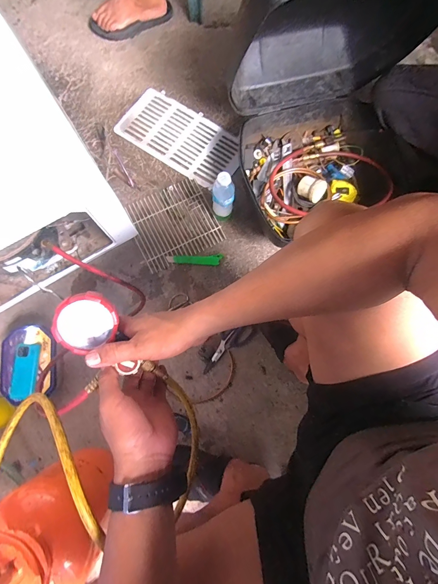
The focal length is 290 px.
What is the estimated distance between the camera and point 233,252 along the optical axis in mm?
831

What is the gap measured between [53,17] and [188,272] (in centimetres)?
104.7

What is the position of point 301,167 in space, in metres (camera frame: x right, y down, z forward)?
(0.234, -0.353, 0.815)

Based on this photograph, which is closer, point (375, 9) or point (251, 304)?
point (251, 304)

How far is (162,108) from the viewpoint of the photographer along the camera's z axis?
3.018 feet

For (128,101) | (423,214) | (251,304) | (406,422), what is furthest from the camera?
(128,101)

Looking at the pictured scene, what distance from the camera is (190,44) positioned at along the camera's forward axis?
1.012m

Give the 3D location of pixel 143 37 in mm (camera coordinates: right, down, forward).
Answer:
(-261, -882, 996)

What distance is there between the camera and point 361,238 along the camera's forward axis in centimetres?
24.9

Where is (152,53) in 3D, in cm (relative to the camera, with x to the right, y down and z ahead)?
(-22.7, -81.9, 98.6)

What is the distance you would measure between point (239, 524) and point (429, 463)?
0.265 meters

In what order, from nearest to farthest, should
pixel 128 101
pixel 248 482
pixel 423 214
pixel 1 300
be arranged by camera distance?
pixel 423 214 → pixel 248 482 → pixel 1 300 → pixel 128 101

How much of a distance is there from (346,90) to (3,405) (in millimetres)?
1208

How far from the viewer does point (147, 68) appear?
0.972m

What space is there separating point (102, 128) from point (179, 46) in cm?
43.6

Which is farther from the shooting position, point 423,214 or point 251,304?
point 251,304

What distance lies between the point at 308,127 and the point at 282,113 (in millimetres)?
114

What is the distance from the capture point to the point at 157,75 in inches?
37.99

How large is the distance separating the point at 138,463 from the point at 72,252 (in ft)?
2.076

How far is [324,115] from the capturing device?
0.825 meters

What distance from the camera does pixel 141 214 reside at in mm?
825

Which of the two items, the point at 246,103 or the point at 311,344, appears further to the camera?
the point at 246,103

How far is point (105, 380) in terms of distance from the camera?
328mm
